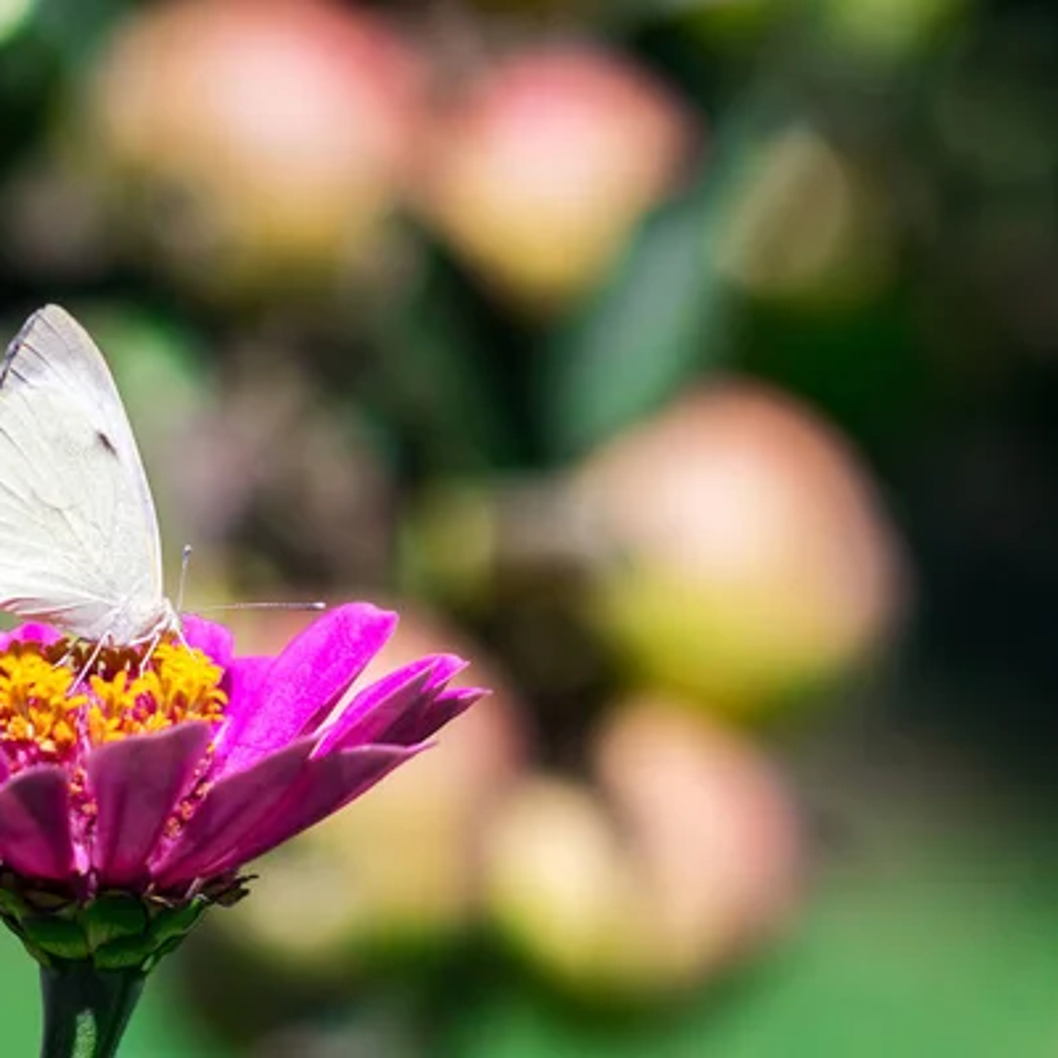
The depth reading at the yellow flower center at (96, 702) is 39.7cm.
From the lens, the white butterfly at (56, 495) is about 41.2cm away.
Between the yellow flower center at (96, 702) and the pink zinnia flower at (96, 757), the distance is 5.5cm.
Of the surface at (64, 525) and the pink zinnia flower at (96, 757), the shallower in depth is the pink zinnia flower at (96, 757).
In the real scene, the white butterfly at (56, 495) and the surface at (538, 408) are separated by 24.7cm, point to point.
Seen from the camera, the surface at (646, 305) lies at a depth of 63.2cm.
